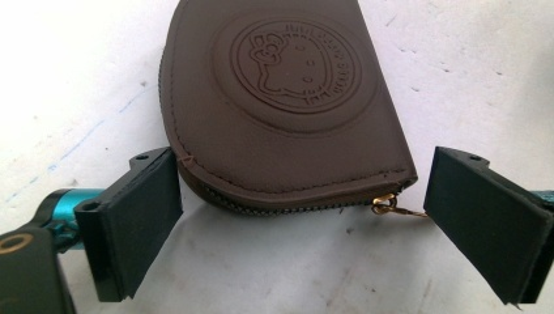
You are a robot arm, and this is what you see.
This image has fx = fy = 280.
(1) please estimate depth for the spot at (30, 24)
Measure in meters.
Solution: 0.130 m from the camera.
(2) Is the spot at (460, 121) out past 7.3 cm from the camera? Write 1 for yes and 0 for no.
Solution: 1
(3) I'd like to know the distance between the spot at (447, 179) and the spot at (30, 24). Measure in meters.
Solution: 0.184 m or so.
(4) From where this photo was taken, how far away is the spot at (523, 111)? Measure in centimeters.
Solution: Somewhere near 14.8 cm.
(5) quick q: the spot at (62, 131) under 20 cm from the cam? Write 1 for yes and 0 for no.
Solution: 1
